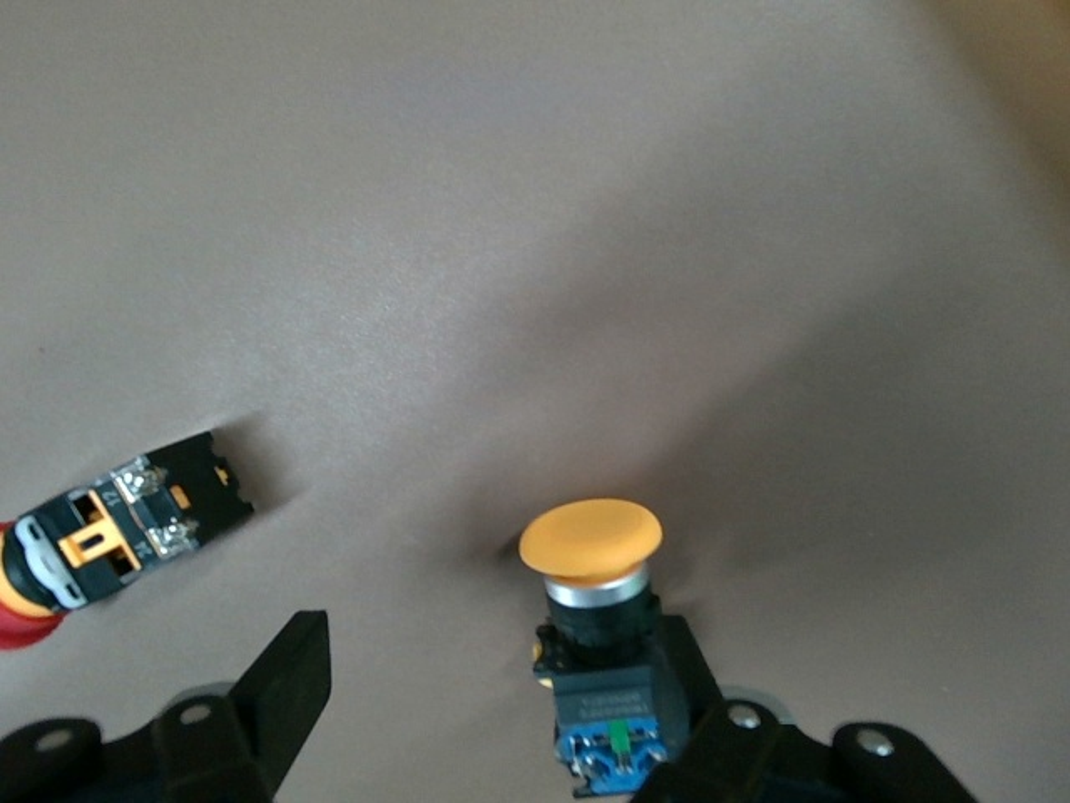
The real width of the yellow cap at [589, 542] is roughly 37 millimeters.
